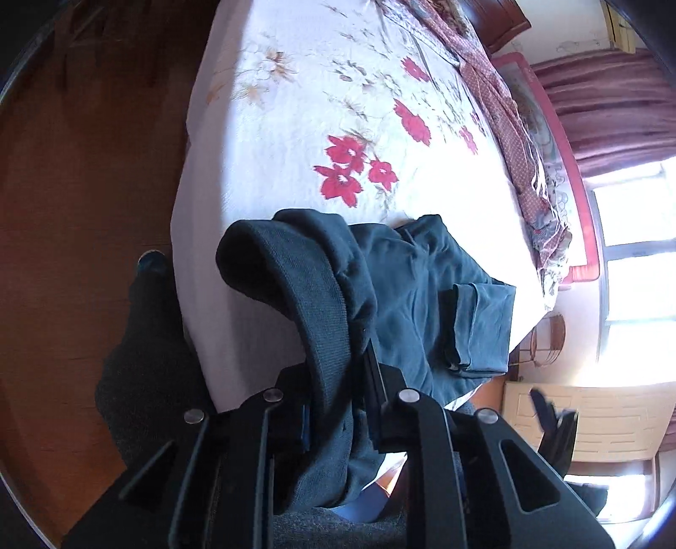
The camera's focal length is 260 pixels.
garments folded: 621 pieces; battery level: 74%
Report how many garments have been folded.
621 pieces have been folded.
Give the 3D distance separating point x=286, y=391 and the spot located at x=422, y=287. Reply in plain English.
Point x=286, y=391 and the spot located at x=422, y=287 sit about 255 millimetres from each other.
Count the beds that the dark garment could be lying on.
one bed
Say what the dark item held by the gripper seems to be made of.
knit fabric
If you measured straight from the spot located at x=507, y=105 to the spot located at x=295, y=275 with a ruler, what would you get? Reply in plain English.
Between the spot located at x=507, y=105 and the spot located at x=295, y=275, the distance is 1263 millimetres.
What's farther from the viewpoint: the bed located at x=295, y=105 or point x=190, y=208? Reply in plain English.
Ranking the bed located at x=295, y=105 and point x=190, y=208 by depth, the farther comes out as the bed located at x=295, y=105.
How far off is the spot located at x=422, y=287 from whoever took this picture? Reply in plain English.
From the lens, the spot located at x=422, y=287 is about 307 millimetres away.
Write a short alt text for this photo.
A black gripper holds a dark garment over a bed with a floral sheet.
